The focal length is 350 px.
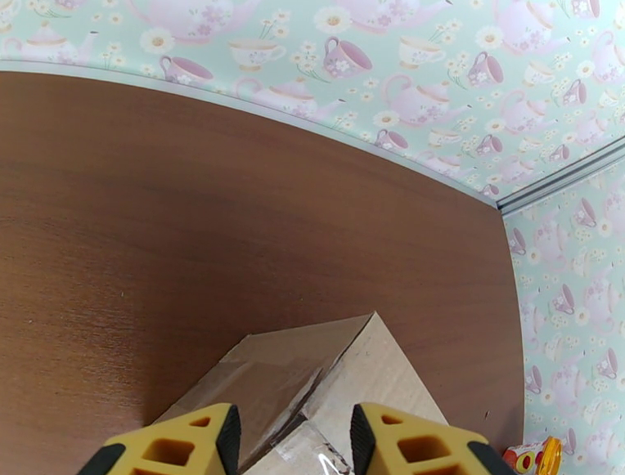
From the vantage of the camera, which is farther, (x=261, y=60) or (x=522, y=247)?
(x=522, y=247)

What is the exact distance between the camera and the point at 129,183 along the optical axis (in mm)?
278

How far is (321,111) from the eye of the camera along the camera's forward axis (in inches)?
17.63

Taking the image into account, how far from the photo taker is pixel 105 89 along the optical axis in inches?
11.25

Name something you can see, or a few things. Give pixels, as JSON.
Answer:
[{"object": "box", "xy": [316, 369]}]

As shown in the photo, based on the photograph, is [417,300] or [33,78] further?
[417,300]

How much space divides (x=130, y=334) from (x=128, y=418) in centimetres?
7.0

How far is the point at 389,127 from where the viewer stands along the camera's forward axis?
486 mm

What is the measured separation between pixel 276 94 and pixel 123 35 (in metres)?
0.21

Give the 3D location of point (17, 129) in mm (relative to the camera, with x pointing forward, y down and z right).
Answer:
(221, -107, -282)

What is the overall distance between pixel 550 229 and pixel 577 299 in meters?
0.17

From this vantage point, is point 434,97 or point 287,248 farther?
point 434,97

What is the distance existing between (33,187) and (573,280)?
35.01 inches

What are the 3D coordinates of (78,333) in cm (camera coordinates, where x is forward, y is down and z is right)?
(21.5, 7.5, -18.2)

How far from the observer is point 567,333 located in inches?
21.89

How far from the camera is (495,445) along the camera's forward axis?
17.76 inches

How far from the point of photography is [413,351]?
15.78 inches

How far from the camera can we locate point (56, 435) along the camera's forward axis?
0.566ft
